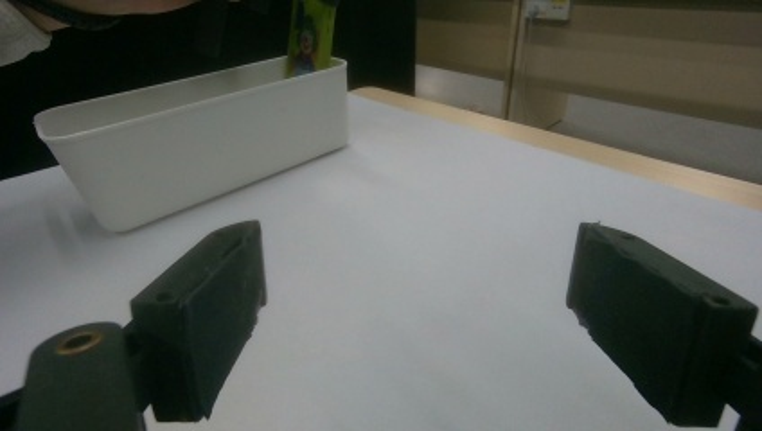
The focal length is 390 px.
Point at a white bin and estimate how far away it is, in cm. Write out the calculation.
Pixel: (157, 148)
Opposite edges: (68, 173), (346, 112)
Span in the image = sqrt((346 - 68)**2 + (173 - 112)**2) = 285 px
True span ~ 25.6 cm
Depth = focal length * true span / span in the image = 390 * 25.6 / 285 = 35.0 cm
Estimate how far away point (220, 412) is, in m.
0.201
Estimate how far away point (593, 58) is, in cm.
144.8
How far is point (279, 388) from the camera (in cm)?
21.0
